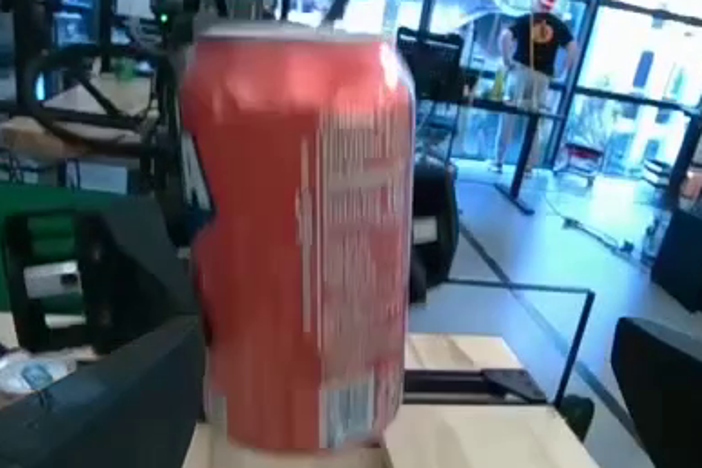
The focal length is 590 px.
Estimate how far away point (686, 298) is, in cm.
321.7
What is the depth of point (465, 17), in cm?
422.8
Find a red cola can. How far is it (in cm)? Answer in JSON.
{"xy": [296, 107], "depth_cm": 13.6}
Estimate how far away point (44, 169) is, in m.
1.537
